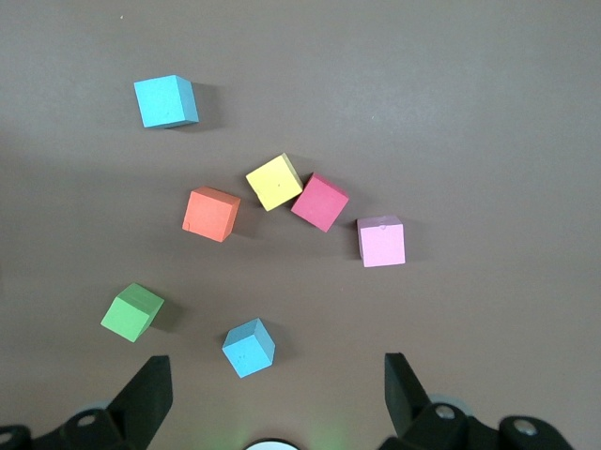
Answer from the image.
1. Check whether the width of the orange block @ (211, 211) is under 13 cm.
Yes.
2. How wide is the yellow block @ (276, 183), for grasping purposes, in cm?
Best guess: 6.2 cm.
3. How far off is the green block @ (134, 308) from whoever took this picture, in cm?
Approximately 56.0 cm.
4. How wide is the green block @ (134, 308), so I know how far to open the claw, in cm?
Probably around 6.4 cm.
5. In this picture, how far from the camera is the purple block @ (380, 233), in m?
It's about 0.513 m away.
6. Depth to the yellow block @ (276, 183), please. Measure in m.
About 0.502 m from the camera.
